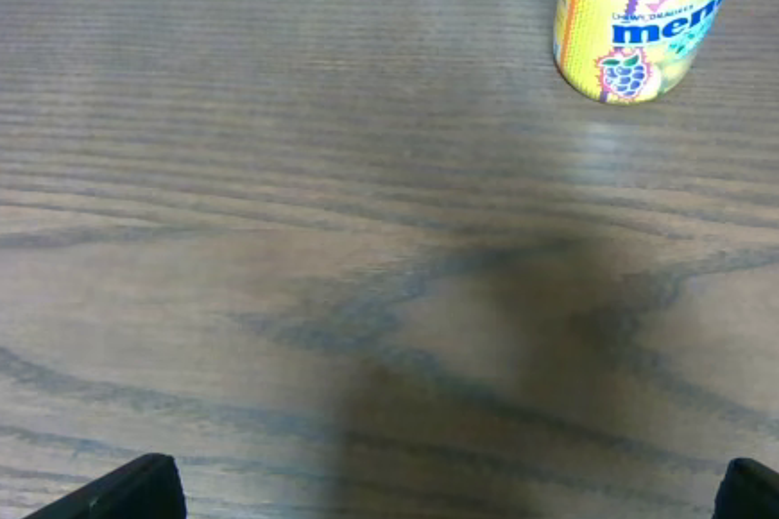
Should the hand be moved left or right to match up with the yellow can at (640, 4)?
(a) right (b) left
(a)
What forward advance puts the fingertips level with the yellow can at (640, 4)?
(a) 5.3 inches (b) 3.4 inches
(a)
